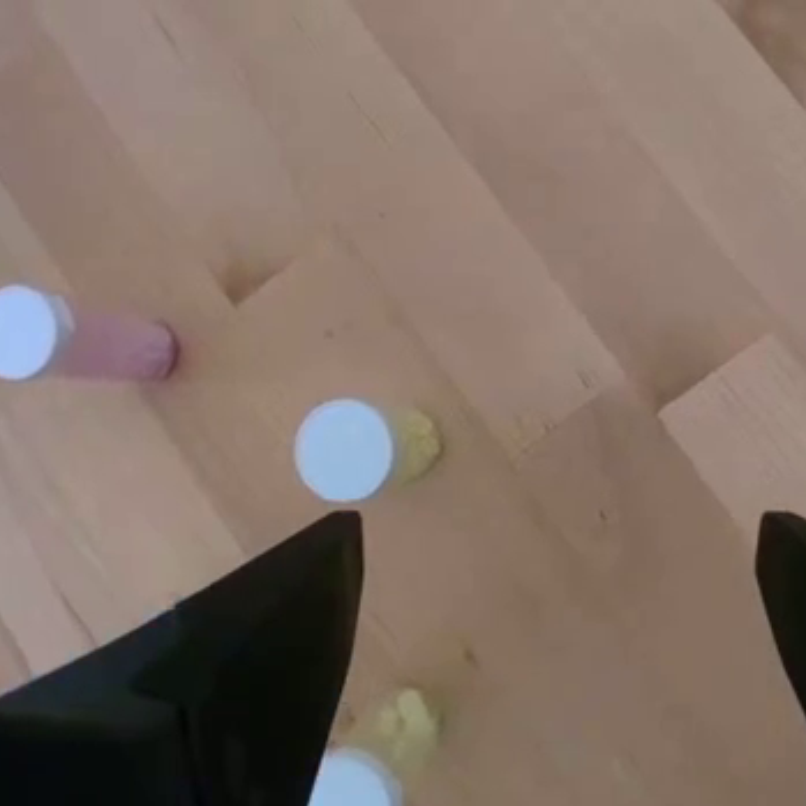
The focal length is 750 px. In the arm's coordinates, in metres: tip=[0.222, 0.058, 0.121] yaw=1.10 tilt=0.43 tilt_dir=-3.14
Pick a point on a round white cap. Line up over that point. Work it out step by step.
Round white cap: at (347, 442)
Where the gripper would land: (624, 479)
Gap right in the picture ≈ -0.066 m
Gap up in the picture ≈ 0.012 m
Picture right, in the arm's axes = (cos(yaw), sin(yaw)) = (cos(1.10), sin(1.10)) = (0.454, 0.891)
Picture up, in the arm's axes = (-sin(yaw), cos(yaw)) = (-0.891, 0.454)
Move = gap right * picture right + gap up * picture up = -0.066 * (0.454, 0.891) + 0.012 * (-0.891, 0.454) = (-0.041, -0.053) m
Goal = tip + move = (0.222, 0.058) + (-0.041, -0.053) = (0.181, 0.005) m
Distance to move = sqrt((-0.041)^2 + (-0.053)^2) = 0.067 m
Lined up already (within 0.02 m)? 0.067 >= 0.02, so no
